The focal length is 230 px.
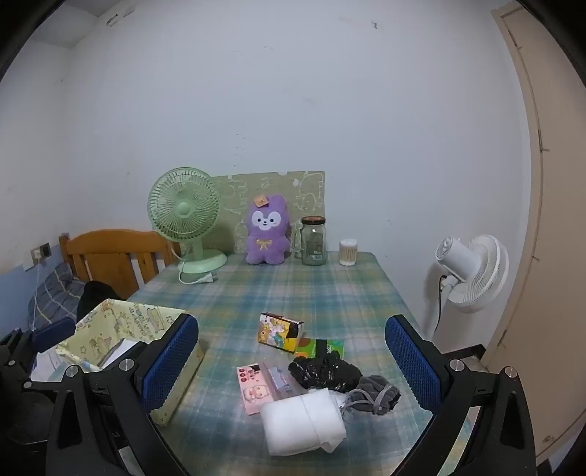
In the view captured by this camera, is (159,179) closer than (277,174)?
Yes

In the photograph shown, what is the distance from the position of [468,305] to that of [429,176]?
47.0 centimetres

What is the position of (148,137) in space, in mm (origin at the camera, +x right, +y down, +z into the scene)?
(-559, -449, 674)

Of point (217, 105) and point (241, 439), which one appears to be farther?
point (217, 105)

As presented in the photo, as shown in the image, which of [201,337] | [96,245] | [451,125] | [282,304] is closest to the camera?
[201,337]

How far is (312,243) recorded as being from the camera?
2.199 ft

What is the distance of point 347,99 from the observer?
1.999 ft

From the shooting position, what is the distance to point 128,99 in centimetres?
60.5

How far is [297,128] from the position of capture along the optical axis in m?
0.66

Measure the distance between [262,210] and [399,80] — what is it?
2.254ft

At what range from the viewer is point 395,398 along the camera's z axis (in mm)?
213

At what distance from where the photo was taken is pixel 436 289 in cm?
81.6

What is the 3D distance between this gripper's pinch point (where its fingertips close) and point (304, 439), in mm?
174

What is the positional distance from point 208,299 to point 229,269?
17.7 centimetres

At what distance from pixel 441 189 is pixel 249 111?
0.74m

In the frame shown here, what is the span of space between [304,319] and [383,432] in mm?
272

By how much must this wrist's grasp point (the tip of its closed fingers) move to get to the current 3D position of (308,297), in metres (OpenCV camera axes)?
(0.040, 0.068, 0.389)

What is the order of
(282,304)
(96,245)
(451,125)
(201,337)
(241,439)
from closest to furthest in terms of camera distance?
(241,439), (201,337), (282,304), (451,125), (96,245)

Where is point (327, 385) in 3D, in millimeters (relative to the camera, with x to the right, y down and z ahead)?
(47, 169, 249)

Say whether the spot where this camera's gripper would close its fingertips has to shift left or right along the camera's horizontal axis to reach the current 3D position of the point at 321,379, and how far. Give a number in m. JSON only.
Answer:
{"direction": "right", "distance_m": 0.037}

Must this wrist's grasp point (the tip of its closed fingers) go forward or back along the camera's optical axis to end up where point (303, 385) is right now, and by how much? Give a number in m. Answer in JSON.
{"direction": "forward", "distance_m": 0.124}

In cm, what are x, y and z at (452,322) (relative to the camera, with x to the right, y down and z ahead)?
(80.9, 35.3, 88.0)

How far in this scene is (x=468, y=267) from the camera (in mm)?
569

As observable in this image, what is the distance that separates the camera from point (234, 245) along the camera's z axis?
2.649ft

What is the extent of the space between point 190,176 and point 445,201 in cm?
87.2

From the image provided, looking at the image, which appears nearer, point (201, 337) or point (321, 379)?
point (321, 379)

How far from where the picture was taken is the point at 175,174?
0.53 metres
